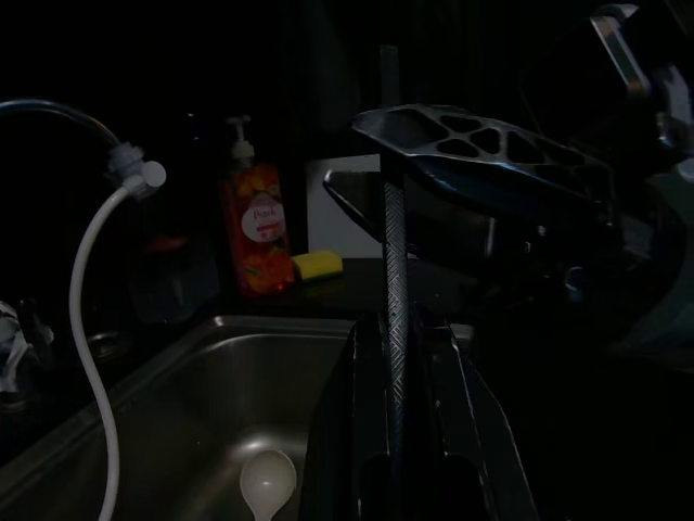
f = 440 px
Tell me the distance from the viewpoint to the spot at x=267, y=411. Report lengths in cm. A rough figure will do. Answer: 62
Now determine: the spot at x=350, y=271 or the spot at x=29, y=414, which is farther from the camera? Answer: spot at x=350, y=271
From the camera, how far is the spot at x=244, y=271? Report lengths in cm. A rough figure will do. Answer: 64
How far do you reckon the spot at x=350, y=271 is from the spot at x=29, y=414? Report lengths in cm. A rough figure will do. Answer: 46
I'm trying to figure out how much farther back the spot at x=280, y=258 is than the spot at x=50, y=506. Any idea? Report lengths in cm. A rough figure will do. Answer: 27
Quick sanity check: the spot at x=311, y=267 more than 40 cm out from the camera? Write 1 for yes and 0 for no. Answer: 1
